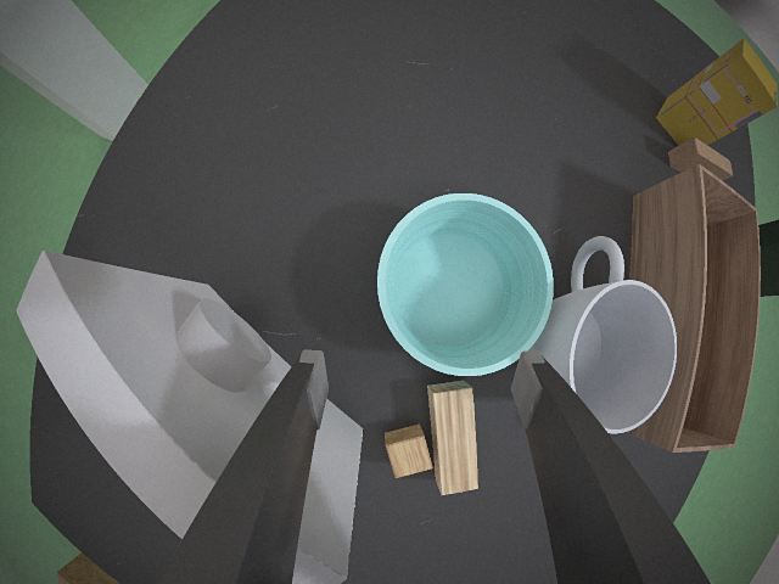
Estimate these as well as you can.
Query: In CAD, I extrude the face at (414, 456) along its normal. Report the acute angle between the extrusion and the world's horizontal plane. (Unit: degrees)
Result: 90
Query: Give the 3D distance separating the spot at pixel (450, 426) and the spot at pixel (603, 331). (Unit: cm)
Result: 15.4
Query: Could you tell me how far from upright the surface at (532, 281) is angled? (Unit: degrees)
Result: 5
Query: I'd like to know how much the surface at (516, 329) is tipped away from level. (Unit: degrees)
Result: 84
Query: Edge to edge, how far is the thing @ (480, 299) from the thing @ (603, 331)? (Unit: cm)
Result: 0.7
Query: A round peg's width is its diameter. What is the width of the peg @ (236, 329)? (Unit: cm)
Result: 4.6
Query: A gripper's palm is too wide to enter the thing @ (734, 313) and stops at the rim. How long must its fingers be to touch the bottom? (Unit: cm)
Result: 8.9
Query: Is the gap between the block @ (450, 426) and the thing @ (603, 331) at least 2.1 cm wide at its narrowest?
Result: Yep
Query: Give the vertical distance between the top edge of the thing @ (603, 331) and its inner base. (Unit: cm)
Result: 8.2
